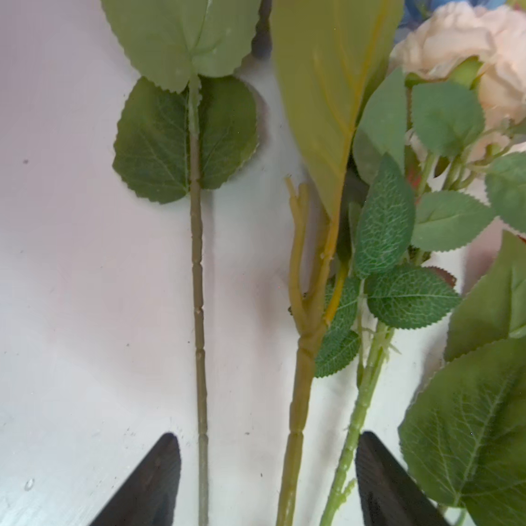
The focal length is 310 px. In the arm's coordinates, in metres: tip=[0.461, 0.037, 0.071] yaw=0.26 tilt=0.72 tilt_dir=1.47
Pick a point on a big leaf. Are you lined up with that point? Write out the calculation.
Big leaf: at (496, 435)
Spot straight below the gripper: (227, 413)
Error right in the image ≈ 0.122 m
Error up in the image ≈ -0.011 m
Image right, in the arm's axes = (cos(yaw), sin(yaw)) = (cos(0.26), sin(0.26)) = (0.966, 0.257)
Image up, in the arm's axes = (-sin(yaw), cos(yaw)) = (-0.257, 0.966)
Move = error right × image right + error up × image up = 0.122 × (0.966, 0.257) + (-0.011) × (-0.257, 0.966) = (0.121, 0.021) m
Target = tip + move = (0.461, 0.037) + (0.121, 0.021) = (0.582, 0.058) m
Length of the move = √(0.121² + 0.021²) = 0.123 m
Lined up (within 0.02 m)? 0.123 ≥ 0.02, so no
